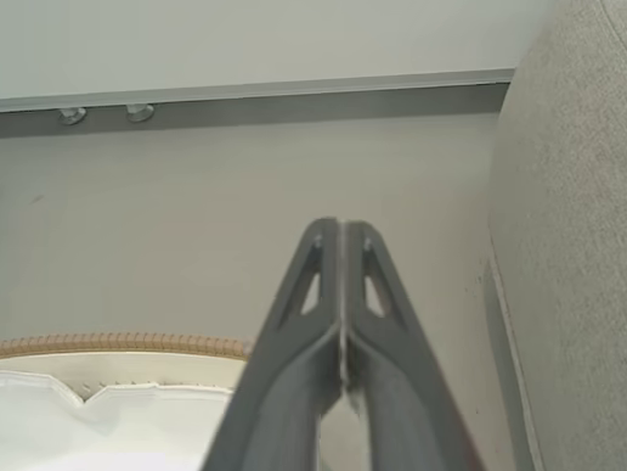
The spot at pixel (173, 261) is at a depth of 65.9 cm.
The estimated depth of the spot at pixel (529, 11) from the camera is 63.8 cm.
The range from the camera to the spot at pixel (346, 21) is 65.8 cm.
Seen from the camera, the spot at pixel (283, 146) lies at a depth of 76.1 cm.
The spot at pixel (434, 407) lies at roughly 6.9 cm from the camera.
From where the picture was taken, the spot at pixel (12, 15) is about 67.1 cm away.
